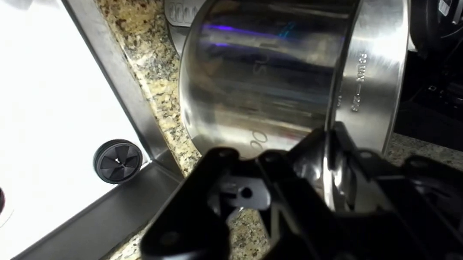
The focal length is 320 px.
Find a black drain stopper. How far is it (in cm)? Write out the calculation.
Pixel: (118, 155)
Opposite edges: (108, 141), (127, 180)
Apparent size = sqrt((127 - 108)^2 + (180 - 141)^2) = 43 px
True size: about 8.4 cm
Depth = focal length * true size / apparent size = 320 * 8.4 / 43 = 62.5 cm
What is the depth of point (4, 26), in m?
0.450
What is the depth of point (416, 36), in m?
0.613
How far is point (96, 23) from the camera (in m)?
0.436
